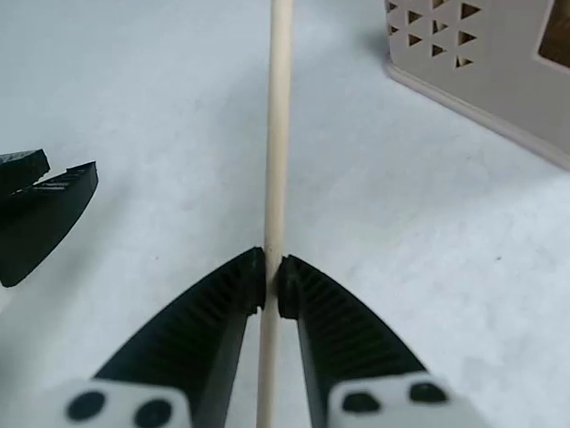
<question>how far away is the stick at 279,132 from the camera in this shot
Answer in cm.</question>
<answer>12.9 cm or so.</answer>
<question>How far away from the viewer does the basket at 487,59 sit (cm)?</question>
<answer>The depth is 20.1 cm.</answer>
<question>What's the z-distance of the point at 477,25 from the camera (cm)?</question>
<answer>It's 19.1 cm away.</answer>
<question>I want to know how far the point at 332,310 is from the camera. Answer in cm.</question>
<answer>Looks like 10.9 cm.</answer>
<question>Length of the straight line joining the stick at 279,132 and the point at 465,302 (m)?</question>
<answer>approx 0.137 m</answer>
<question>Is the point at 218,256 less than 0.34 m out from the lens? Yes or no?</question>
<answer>Yes.</answer>
